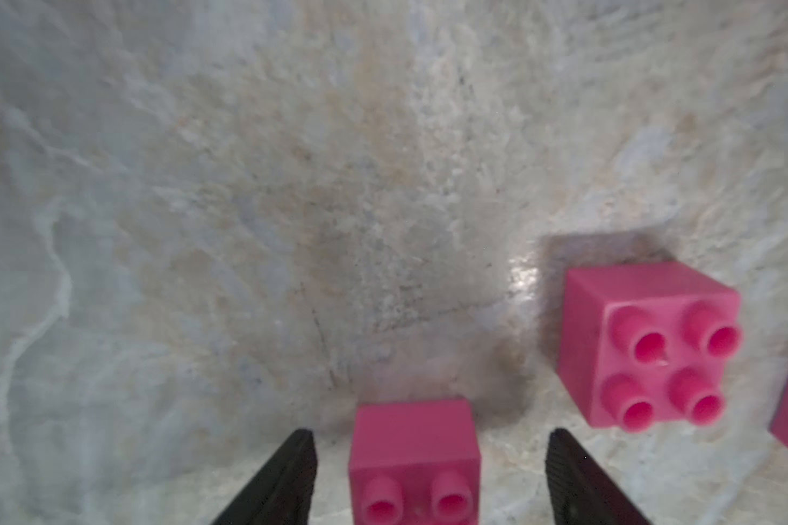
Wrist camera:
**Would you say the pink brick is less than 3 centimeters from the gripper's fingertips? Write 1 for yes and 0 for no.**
1

